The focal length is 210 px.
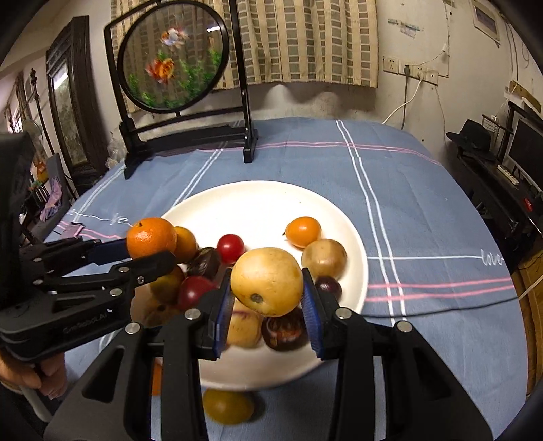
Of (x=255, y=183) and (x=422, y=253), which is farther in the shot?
(x=255, y=183)

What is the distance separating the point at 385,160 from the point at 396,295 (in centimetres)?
27.9

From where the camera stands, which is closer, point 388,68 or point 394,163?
point 394,163

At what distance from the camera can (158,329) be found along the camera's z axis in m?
0.068

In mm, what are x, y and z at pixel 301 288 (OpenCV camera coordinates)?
(17, 34, 102)

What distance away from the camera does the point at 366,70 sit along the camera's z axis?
2.142ft

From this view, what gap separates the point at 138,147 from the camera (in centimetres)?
47.8

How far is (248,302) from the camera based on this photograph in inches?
3.93

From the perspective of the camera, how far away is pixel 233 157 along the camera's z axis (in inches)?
17.62

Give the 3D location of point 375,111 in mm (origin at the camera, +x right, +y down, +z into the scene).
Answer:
(548, -566, 857)

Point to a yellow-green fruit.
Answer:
(228, 405)

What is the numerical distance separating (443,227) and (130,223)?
1.606 ft

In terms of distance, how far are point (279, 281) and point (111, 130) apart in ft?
5.756

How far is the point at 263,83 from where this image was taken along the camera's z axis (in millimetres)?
884

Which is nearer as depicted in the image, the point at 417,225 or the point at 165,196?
the point at 417,225

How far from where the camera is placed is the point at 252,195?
0.945 feet

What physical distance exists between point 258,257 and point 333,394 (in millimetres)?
136

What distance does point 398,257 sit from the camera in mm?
202

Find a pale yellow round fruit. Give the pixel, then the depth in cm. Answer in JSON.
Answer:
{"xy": [266, 282], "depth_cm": 9.6}

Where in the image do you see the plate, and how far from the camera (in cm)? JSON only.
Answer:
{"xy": [258, 200], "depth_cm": 28.5}
